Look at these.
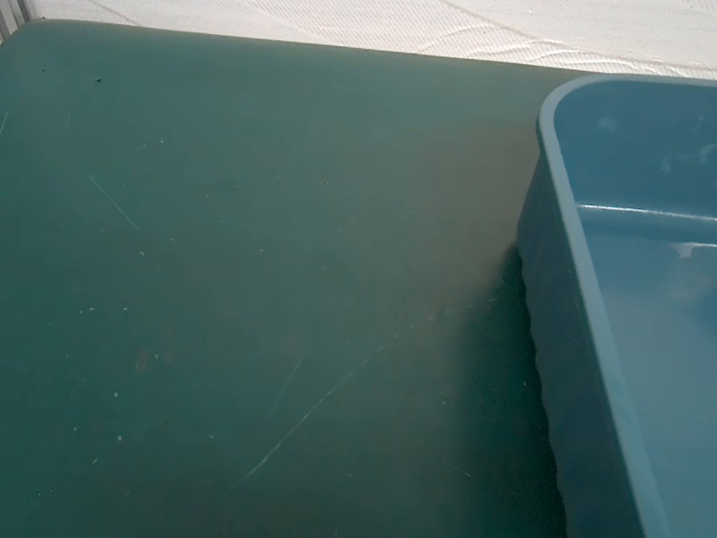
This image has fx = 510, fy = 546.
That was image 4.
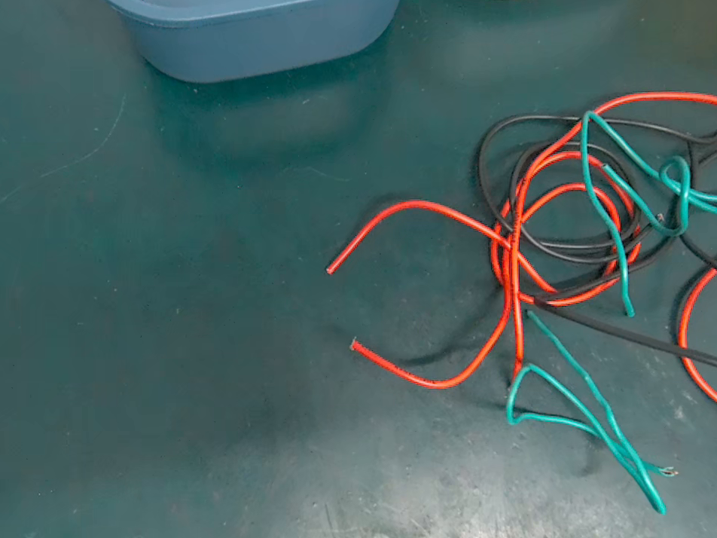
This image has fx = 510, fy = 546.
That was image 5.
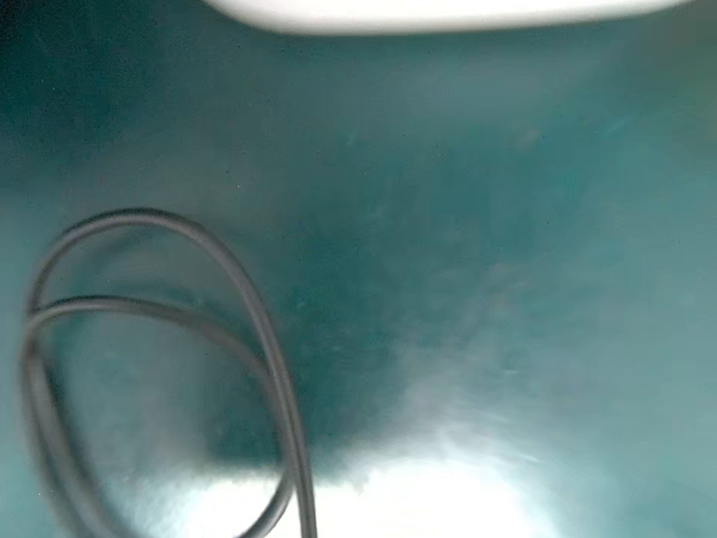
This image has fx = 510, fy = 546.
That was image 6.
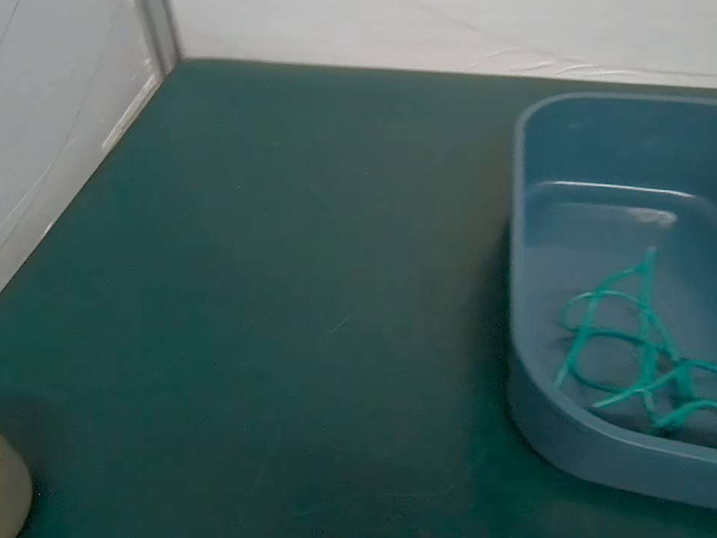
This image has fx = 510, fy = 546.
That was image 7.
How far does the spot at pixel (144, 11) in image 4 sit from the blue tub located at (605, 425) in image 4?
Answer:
The distance of the blue tub located at (605, 425) in image 4 from the spot at pixel (144, 11) in image 4 is about 16.8 in.
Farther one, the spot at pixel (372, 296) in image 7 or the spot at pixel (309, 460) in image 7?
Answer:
Given the spot at pixel (372, 296) in image 7 and the spot at pixel (309, 460) in image 7, the farther one from the lens is the spot at pixel (372, 296) in image 7.
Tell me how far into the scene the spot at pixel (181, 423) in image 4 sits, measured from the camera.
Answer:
Relative to the camera, the spot at pixel (181, 423) in image 4 sits at a depth of 7.3 in.
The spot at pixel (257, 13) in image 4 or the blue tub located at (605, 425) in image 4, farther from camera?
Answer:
Measured from the camera, the farther of the spot at pixel (257, 13) in image 4 and the blue tub located at (605, 425) in image 4 is the spot at pixel (257, 13) in image 4.
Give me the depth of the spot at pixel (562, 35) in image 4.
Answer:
Looking through the camera, the spot at pixel (562, 35) in image 4 is about 16.0 in away.
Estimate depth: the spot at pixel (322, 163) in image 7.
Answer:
The camera sees the spot at pixel (322, 163) in image 7 at a depth of 17.3 in.
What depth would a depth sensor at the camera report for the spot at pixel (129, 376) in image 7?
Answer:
Relative to the camera, the spot at pixel (129, 376) in image 7 sits at a depth of 11.8 in.
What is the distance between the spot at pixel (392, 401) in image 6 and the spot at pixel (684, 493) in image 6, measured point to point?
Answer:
The distance separating the spot at pixel (392, 401) in image 6 and the spot at pixel (684, 493) in image 6 is roughly 3.1 in.
